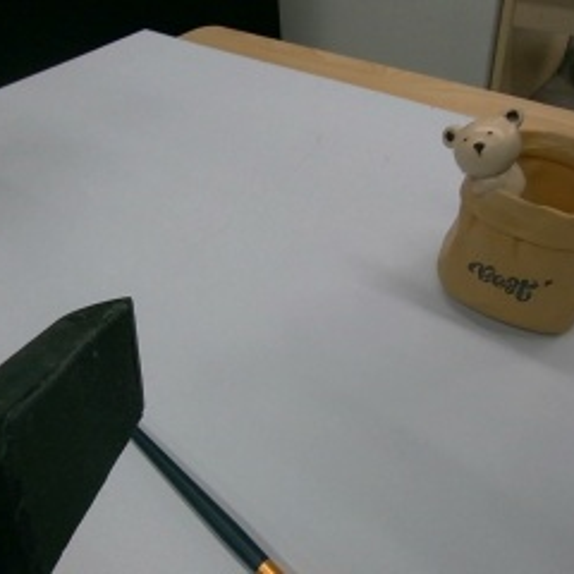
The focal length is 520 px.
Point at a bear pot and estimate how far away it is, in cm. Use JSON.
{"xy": [536, 226], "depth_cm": 21.7}
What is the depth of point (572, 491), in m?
0.204
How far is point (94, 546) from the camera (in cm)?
20.2
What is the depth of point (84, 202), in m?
0.375
